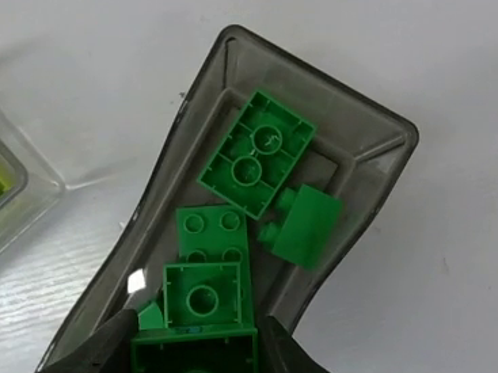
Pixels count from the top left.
(1) Test: the green lego at (267,140) width greater than 1.3 cm? Return a boolean.
Solution: true
(2) How far into the scene is the green lego at (267,140), counting from the camera, in cm? Answer in a sentence.
Solution: It's about 23.2 cm away.
(3) How far does the green lego at (267,140) extend at its longest, in cm? Tell me briefly.
Solution: 4.6 cm, roughly.
(4) Between the green lego at (267,140) and the green brick at (196,372), how far is it, in cm? Tell me briefly.
Solution: Close to 13.3 cm.
